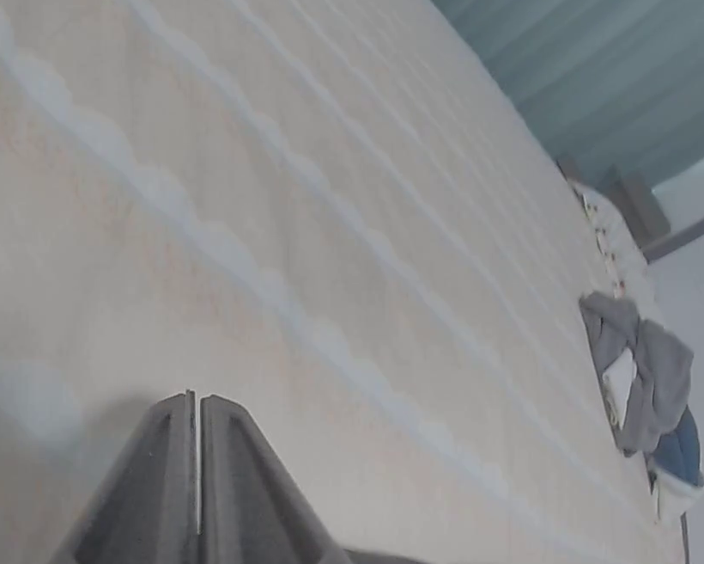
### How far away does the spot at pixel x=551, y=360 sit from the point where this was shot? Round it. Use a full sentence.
The distance between the lens and the spot at pixel x=551, y=360 is 0.45 m.

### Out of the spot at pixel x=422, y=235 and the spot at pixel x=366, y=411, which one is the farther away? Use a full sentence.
Depth comparison of the spot at pixel x=422, y=235 and the spot at pixel x=366, y=411: the farther is the spot at pixel x=422, y=235.

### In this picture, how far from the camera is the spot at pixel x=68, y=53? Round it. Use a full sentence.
The spot at pixel x=68, y=53 lies at roughly 0.12 m from the camera.

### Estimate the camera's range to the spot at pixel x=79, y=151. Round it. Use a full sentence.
Along the camera's viewing axis, the spot at pixel x=79, y=151 is 0.11 m out.

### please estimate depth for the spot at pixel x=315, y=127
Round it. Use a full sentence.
Looking through the camera, the spot at pixel x=315, y=127 is about 0.24 m away.

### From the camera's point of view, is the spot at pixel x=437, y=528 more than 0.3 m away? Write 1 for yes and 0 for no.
0

